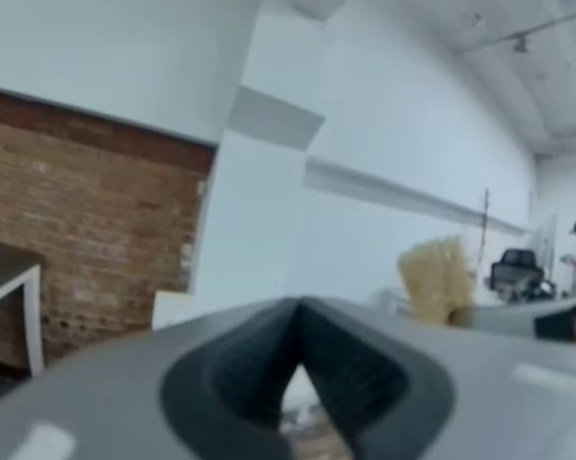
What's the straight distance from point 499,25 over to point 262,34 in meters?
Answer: 2.5
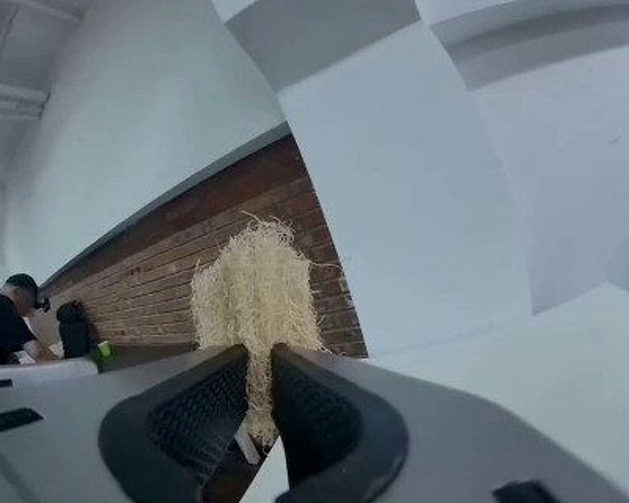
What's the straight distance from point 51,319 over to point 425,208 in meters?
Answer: 3.6
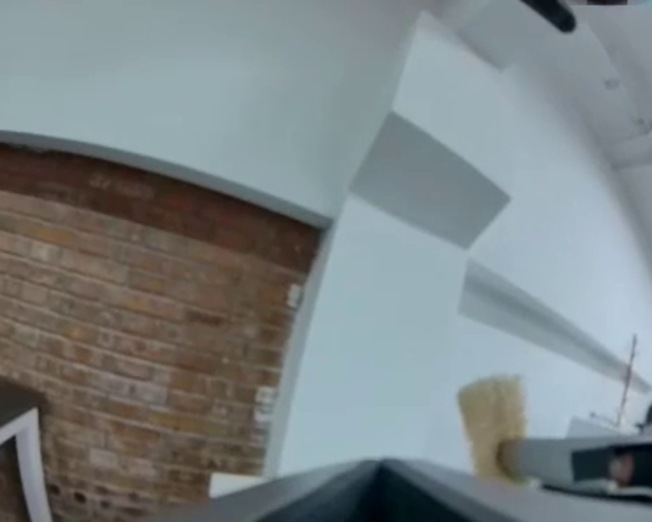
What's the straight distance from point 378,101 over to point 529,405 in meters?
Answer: 1.5
